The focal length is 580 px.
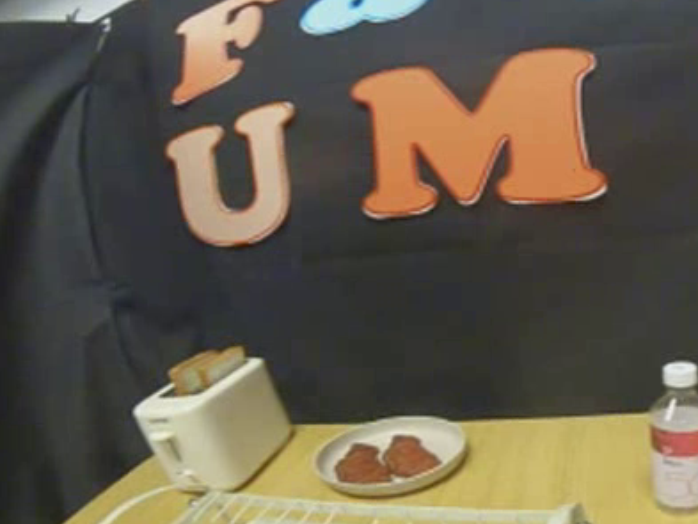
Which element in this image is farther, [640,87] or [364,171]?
[364,171]

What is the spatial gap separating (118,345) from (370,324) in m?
0.572

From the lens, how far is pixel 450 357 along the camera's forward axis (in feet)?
2.650

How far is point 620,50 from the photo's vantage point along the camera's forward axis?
2.129ft

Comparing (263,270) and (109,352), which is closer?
(263,270)

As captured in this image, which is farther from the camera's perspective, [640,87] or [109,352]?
[109,352]

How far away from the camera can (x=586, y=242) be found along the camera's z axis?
69.6cm

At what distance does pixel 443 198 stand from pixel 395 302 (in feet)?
0.602

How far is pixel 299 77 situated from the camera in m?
0.861

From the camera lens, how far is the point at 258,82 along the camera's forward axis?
896mm

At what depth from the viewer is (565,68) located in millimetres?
682

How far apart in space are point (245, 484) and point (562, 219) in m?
0.564

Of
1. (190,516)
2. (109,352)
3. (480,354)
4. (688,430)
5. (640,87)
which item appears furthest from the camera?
(109,352)

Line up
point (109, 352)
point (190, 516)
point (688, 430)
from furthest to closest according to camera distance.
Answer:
point (109, 352), point (190, 516), point (688, 430)

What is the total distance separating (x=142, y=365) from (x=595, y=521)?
36.40 inches

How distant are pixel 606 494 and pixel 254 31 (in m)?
0.916

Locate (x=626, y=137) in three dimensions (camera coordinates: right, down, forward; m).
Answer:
(0.326, -0.191, 0.657)

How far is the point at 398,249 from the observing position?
82.0 centimetres

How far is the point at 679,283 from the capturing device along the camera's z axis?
645 mm

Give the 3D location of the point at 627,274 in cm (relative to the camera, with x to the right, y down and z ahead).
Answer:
(34.8, 1.1, 67.5)

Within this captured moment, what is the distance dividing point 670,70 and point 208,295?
0.803 metres

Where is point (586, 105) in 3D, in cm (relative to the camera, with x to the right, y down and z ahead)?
(27.7, -23.7, 67.5)

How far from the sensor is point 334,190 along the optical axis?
0.852 m
